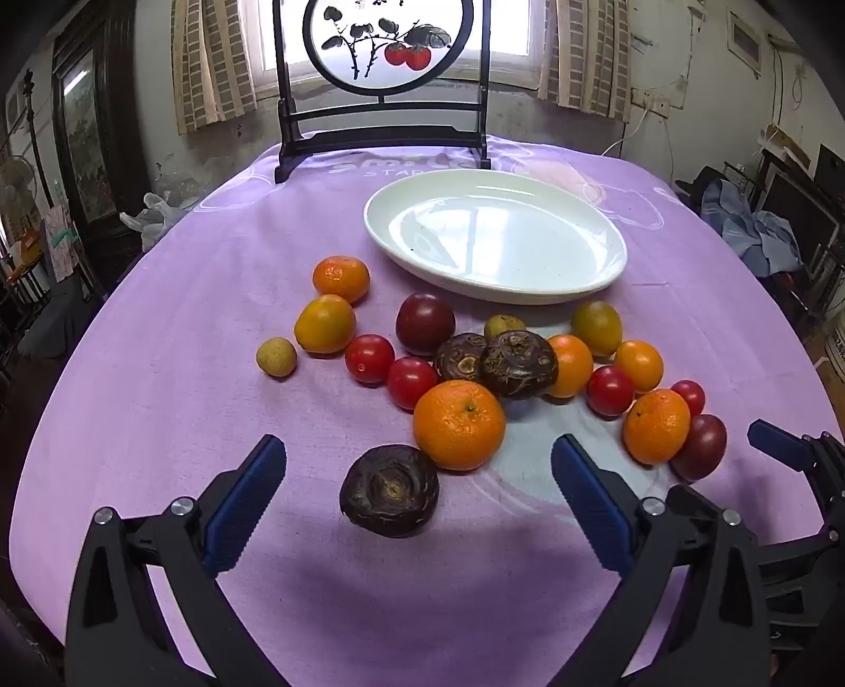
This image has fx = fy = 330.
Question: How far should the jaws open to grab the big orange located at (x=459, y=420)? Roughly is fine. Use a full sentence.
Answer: The estimated width of the big orange located at (x=459, y=420) is 4cm.

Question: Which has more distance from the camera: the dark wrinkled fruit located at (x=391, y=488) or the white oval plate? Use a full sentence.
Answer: Out of the white oval plate and the dark wrinkled fruit located at (x=391, y=488), the one further from the camera is the white oval plate.

